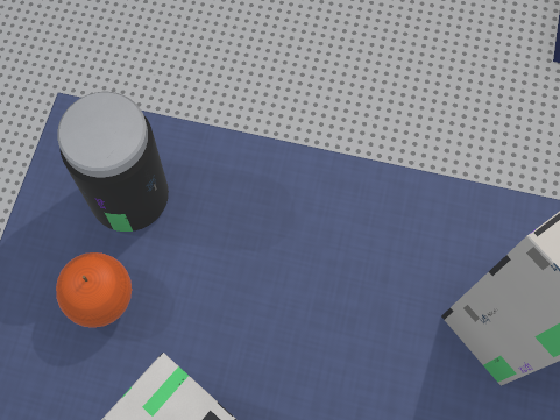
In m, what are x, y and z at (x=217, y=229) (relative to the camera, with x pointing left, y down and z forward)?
(0.057, 0.018, 0.644)

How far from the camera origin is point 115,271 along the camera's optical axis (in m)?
0.57

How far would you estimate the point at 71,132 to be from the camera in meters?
0.53

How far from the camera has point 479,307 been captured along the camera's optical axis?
54.6cm

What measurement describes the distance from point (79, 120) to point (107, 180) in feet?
0.17

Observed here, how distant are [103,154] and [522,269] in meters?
0.30

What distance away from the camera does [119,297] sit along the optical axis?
572 millimetres

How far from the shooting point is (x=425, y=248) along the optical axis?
0.64 metres

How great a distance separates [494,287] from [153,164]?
268mm

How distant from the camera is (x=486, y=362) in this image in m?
0.60

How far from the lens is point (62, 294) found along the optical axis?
56.6 cm

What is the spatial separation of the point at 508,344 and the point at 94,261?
32.4cm

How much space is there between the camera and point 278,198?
0.66 metres

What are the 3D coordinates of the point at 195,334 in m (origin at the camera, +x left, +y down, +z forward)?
(0.073, 0.107, 0.608)

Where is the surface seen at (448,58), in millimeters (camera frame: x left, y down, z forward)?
(-338, -306, 1497)

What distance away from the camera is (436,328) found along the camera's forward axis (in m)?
0.62
